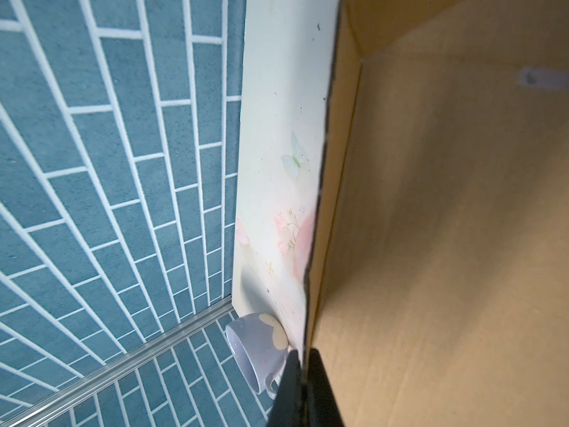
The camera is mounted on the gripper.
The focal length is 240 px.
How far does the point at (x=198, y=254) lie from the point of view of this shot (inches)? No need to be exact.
Somewhere near 21 inches.
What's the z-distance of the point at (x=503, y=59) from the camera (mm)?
Maybe 115 millimeters.
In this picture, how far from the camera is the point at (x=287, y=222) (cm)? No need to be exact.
I'd estimate 31 centimeters.
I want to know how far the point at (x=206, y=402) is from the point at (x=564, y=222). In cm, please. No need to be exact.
~71 centimeters
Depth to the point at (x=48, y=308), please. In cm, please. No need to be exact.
Its depth is about 39 centimeters.
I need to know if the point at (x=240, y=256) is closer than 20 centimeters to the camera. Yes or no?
No.
